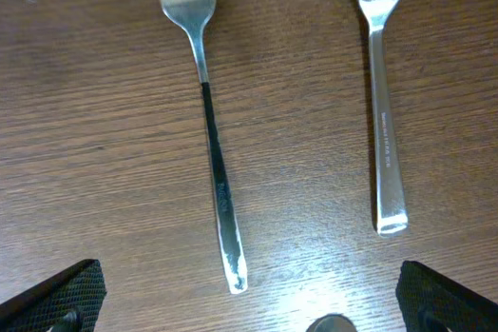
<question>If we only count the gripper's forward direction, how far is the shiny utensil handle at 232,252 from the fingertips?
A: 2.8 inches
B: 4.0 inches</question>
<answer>A: 2.8 inches</answer>
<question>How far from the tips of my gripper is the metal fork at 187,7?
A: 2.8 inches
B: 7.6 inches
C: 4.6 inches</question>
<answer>C: 4.6 inches</answer>
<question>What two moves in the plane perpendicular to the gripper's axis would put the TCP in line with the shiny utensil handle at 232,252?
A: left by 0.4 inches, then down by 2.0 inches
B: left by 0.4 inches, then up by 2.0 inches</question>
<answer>A: left by 0.4 inches, then down by 2.0 inches</answer>
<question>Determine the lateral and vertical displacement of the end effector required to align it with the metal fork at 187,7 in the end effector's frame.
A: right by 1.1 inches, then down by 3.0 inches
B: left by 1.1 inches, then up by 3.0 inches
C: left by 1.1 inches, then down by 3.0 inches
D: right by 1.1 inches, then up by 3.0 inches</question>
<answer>B: left by 1.1 inches, then up by 3.0 inches</answer>
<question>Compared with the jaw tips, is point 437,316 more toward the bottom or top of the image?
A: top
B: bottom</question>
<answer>B: bottom</answer>
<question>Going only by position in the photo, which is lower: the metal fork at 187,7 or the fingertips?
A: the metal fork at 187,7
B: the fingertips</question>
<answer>B: the fingertips</answer>
